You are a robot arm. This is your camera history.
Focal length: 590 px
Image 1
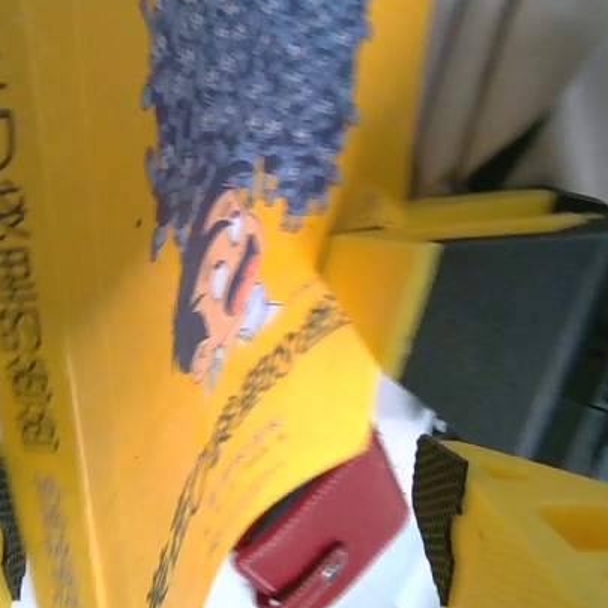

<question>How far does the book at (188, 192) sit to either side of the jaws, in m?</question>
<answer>left by 0.007 m</answer>
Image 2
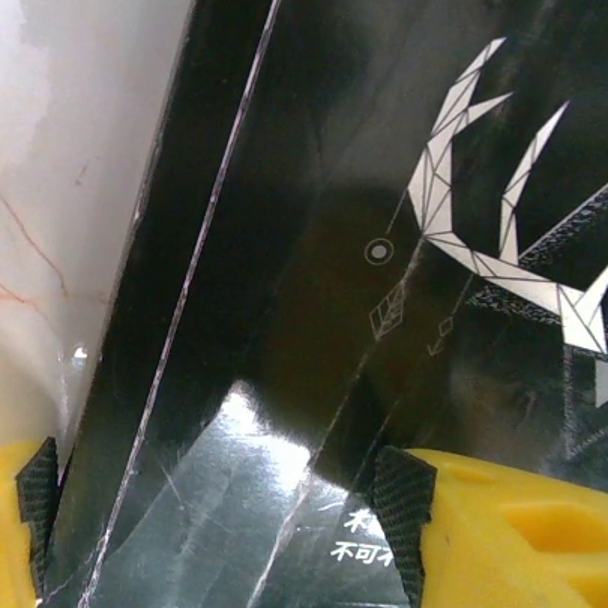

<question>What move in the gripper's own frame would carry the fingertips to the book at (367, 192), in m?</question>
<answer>right by 0.019 m, then up by 0.043 m, then forward by 0.009 m</answer>
